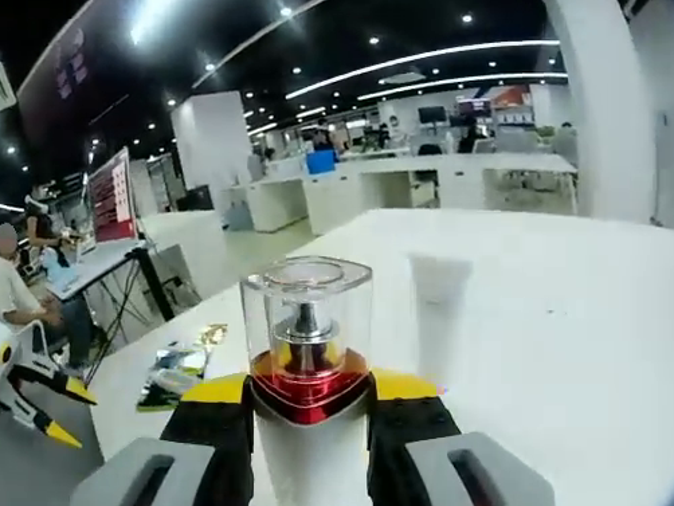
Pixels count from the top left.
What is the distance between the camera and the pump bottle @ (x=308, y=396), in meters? 0.081 meters or so.
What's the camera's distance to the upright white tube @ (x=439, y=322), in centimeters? That's 24.2 centimeters.
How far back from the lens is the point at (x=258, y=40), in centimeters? Maybe 301.8 centimeters.
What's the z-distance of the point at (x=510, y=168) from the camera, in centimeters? 192.5 centimeters or so.
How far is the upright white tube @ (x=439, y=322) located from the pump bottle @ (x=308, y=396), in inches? The distance is about 7.6 inches.
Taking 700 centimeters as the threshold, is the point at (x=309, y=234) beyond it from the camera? no
